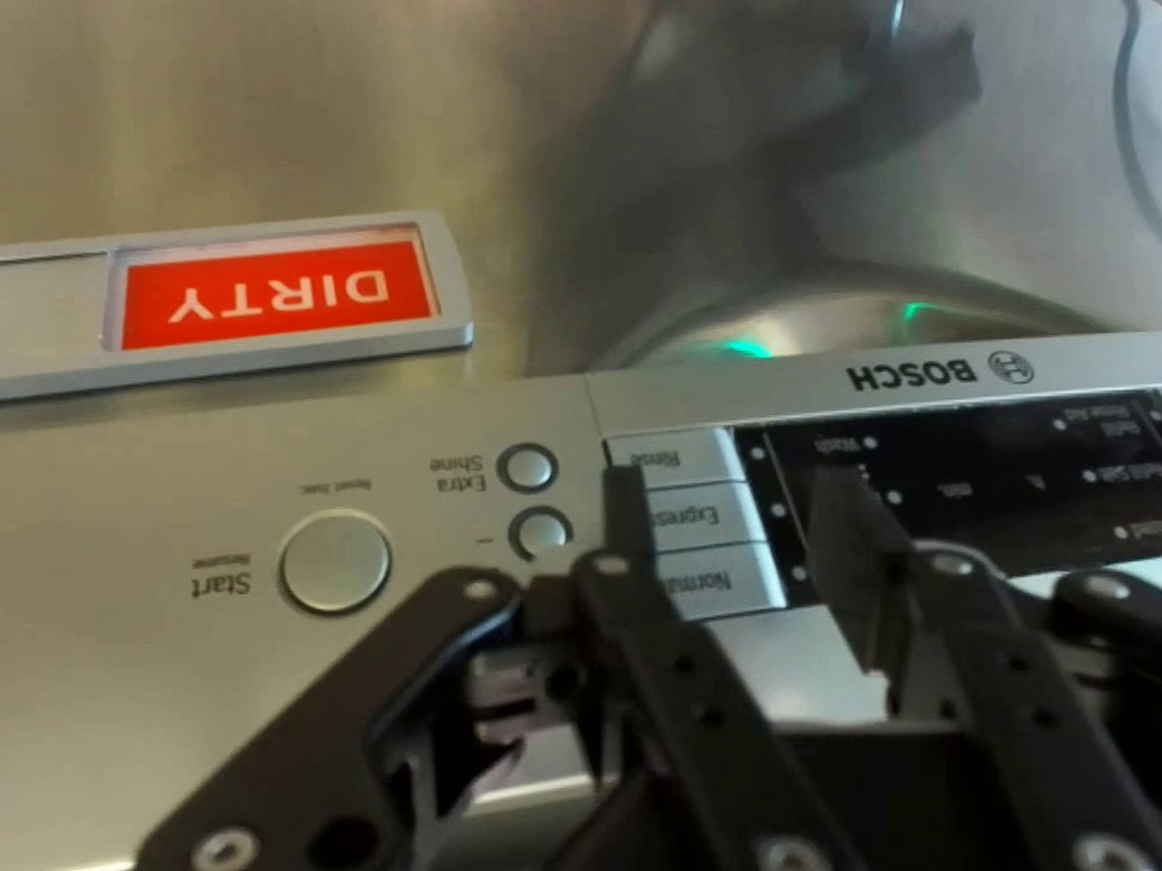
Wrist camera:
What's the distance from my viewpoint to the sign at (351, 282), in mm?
228
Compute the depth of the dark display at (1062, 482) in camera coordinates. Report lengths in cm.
20.7
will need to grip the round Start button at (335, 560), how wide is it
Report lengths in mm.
20
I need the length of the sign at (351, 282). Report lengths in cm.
7.4
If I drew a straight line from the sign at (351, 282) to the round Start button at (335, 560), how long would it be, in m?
0.086
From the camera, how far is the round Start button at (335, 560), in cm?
17.2
